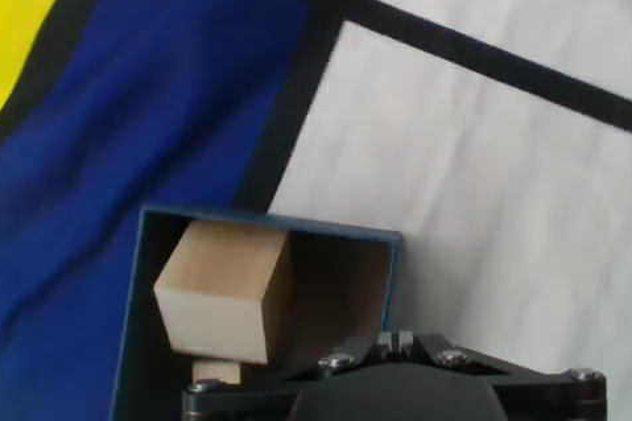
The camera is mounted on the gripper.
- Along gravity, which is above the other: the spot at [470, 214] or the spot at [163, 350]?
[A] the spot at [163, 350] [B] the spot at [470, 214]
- A
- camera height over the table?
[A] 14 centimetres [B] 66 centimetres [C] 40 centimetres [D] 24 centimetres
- C
